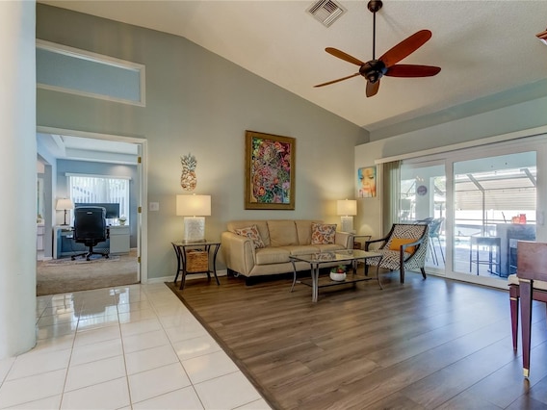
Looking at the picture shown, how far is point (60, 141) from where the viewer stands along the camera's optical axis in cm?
638

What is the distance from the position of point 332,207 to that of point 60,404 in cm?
512

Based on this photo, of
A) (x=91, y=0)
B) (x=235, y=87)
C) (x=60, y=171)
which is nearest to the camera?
(x=91, y=0)

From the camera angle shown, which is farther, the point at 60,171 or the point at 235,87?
the point at 60,171

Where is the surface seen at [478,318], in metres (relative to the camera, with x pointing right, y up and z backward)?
(2.06, -1.14, -2.88)

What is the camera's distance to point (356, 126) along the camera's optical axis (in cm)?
625

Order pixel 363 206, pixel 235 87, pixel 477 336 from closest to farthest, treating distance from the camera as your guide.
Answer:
pixel 477 336, pixel 235 87, pixel 363 206

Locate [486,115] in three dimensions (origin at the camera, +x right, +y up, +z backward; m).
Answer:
(3.12, 1.30, -4.19)

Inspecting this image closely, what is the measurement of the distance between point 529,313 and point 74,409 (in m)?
2.81

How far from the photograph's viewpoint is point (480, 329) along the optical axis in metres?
2.59

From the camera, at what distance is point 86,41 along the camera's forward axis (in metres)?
3.99

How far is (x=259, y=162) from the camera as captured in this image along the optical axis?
17.0ft

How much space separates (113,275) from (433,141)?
18.9ft

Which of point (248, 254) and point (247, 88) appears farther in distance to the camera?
point (247, 88)

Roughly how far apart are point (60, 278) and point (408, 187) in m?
6.03

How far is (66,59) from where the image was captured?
3952 millimetres

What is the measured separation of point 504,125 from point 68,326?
18.7ft

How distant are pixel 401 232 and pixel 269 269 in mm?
2421

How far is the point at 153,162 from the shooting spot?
14.2 ft

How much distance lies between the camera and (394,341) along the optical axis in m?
2.37

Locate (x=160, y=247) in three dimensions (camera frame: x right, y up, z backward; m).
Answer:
(-1.69, -0.64, -4.40)

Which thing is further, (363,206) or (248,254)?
(363,206)

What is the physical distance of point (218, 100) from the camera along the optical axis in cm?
483
